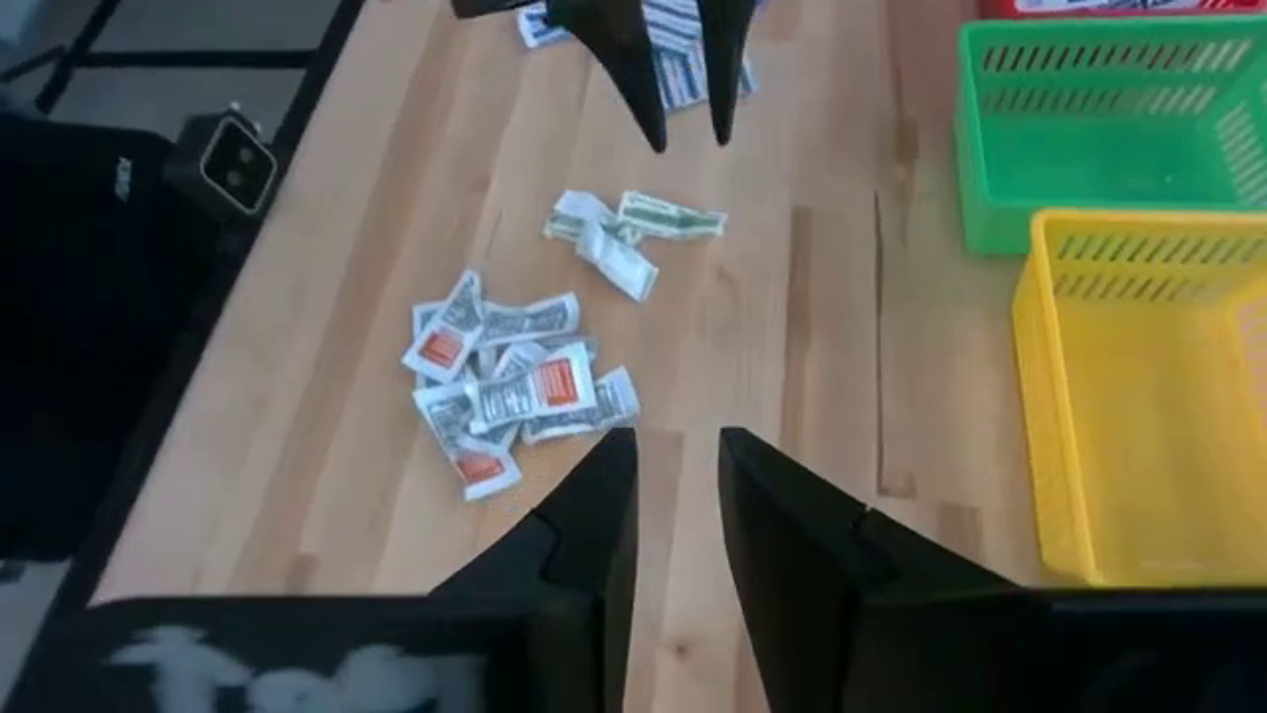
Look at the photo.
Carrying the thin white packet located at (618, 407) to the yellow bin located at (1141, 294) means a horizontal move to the right in the frame.
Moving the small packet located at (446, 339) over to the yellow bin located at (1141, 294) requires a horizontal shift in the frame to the right.
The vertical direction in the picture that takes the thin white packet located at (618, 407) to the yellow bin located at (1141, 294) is up.
